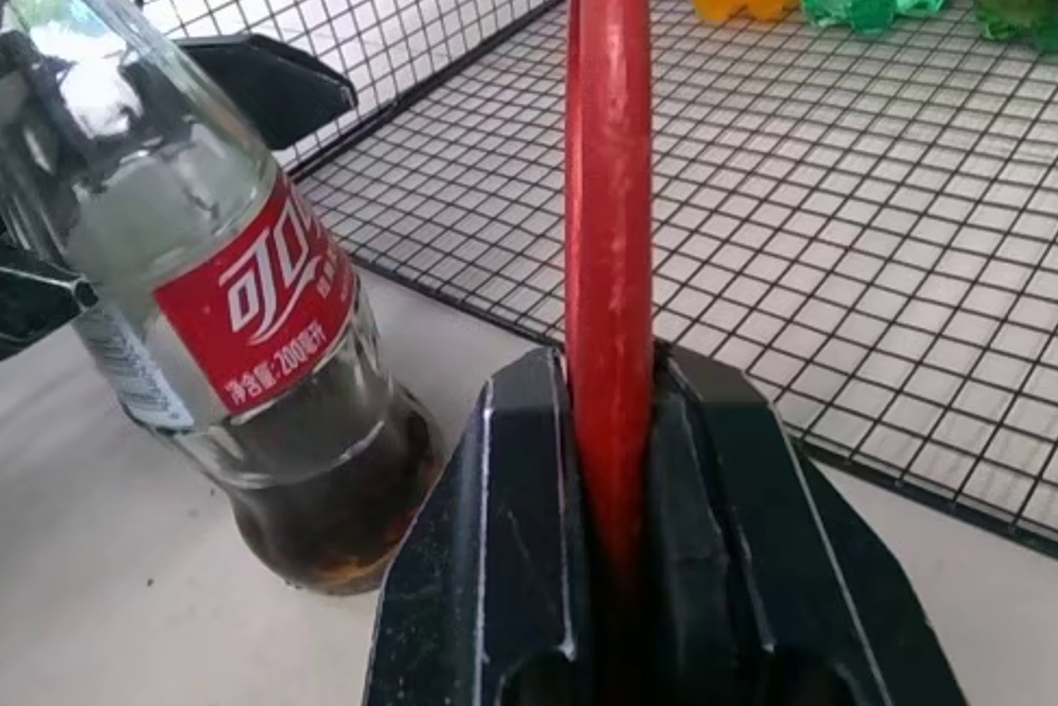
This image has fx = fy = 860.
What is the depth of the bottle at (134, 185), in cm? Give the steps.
True span ~ 4.6 cm
Opposite edges: (35, 250), (241, 116)
Span in pixels = sqrt((241 - 35)**2 + (250 - 116)**2) = 246 px
Distance = focal length * true span / span in pixels = 860 * 4.6 / 246 = 16.1 cm
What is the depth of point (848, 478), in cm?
20.2
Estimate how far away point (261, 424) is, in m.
0.181
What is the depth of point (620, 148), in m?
0.067
